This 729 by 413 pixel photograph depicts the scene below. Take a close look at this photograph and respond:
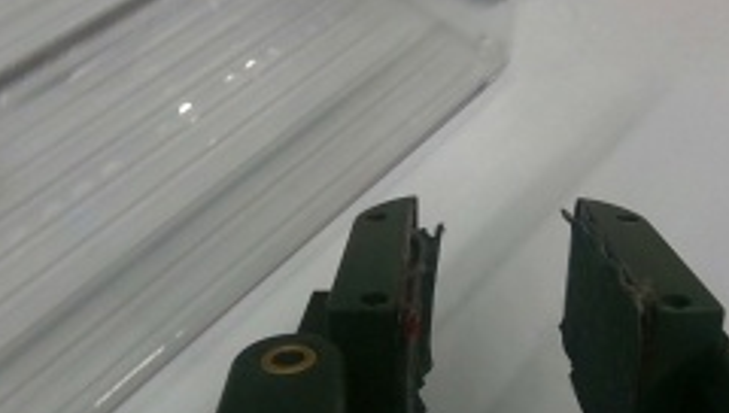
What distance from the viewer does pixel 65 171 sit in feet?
0.578

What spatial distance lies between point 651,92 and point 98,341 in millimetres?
154

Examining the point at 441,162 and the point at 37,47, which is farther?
the point at 37,47

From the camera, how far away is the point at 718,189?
15.8 cm

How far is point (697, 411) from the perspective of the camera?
0.241 feet

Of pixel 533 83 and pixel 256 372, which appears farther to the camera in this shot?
pixel 533 83

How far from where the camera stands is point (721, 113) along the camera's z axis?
0.171m

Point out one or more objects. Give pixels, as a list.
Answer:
- clear plastic tray (92, 129)

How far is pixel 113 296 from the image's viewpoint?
0.156m

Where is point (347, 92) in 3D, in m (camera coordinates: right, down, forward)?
(-0.004, -0.032, 0.187)

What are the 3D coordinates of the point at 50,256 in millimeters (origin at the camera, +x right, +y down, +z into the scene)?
(-73, 12, 163)

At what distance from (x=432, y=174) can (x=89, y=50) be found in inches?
4.27

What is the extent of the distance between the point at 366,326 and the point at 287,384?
0.012m

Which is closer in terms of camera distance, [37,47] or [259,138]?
[259,138]

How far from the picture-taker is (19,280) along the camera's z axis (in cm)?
16.0

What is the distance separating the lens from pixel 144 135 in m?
0.182

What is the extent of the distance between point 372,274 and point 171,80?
129 mm

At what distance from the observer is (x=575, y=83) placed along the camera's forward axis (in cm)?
18.1
